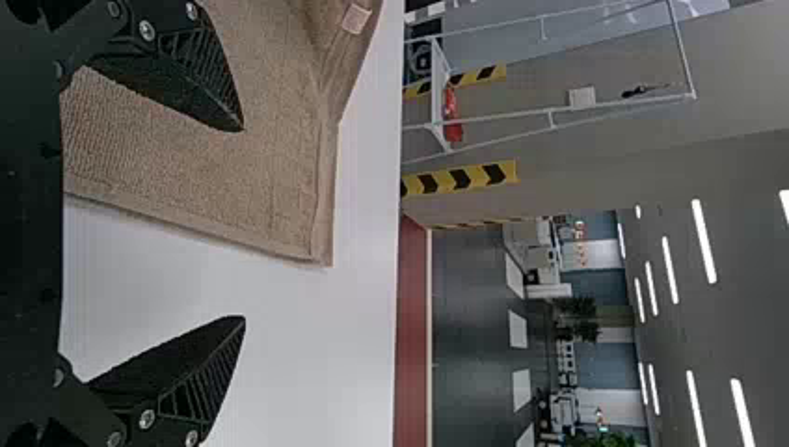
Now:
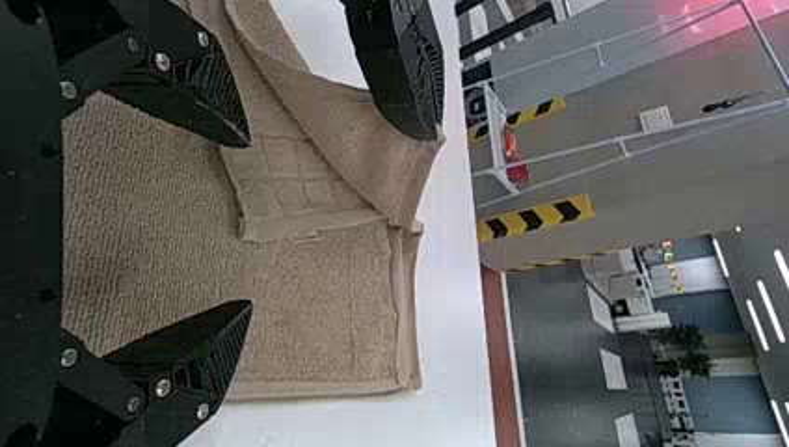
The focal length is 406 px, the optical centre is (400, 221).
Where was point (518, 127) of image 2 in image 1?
[459, 88]
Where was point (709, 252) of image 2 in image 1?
[613, 235]
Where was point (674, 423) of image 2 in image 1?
[561, 380]
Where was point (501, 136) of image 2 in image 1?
[442, 94]
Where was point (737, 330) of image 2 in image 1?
[624, 304]
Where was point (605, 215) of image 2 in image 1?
[528, 181]
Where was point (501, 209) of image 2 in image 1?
[434, 166]
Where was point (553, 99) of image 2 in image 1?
[496, 65]
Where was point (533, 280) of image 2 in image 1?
[458, 242]
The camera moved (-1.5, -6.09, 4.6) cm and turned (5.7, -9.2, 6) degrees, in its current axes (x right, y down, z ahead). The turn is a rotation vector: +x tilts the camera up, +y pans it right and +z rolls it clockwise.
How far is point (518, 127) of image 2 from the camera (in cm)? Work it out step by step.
Match in image 1: (459, 88)
Lens distortion: small
Corrected for the turn = (459, 88) rotated by (-5.7, 9.2, -6) degrees = (513, 119)
Disparity in y = 119 − 127 = -8 px, too small to triangulate
Depth by eye ≈ 234.2 cm
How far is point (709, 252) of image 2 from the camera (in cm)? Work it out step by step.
Match in image 1: (613, 235)
Lens distortion: small
Corrected for the turn = (613, 235) rotated by (-5.7, 9.2, -6) degrees = (709, 251)
Disparity in y = 251 − 252 = -1 px, too small to triangulate
Depth by eye ≈ 1135.0 cm
